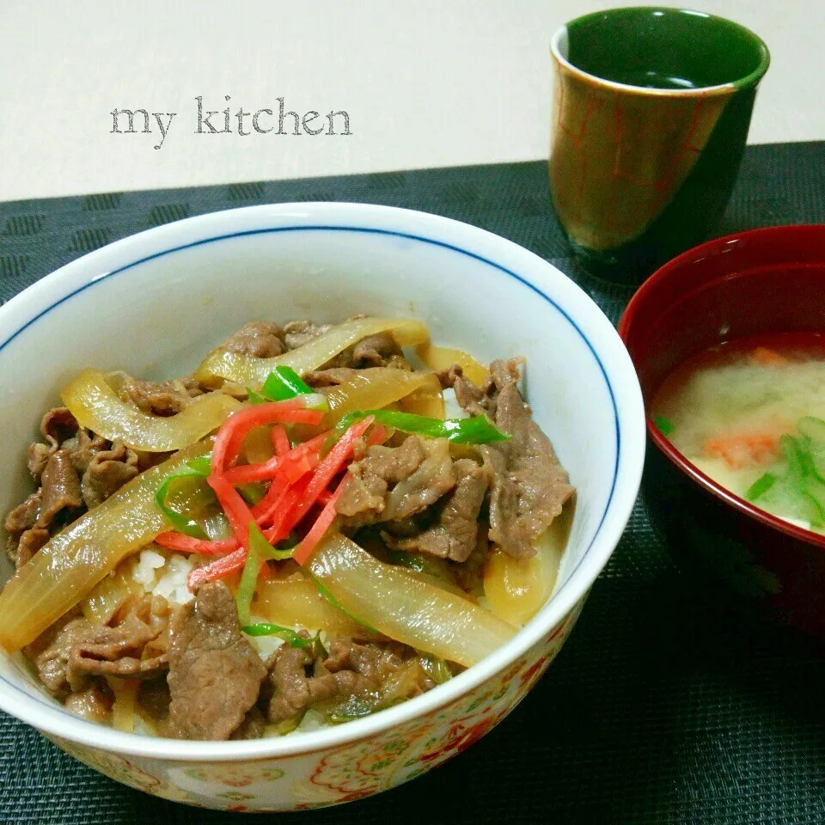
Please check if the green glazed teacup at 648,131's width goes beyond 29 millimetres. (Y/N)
Y.
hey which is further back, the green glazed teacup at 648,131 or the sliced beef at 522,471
The green glazed teacup.
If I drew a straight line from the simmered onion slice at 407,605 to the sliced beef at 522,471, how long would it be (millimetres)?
47 millimetres.
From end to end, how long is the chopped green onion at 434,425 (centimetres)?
4.0 centimetres.
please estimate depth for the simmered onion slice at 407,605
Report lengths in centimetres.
24.9 centimetres.
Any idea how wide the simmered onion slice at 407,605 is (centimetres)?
1.4 centimetres.
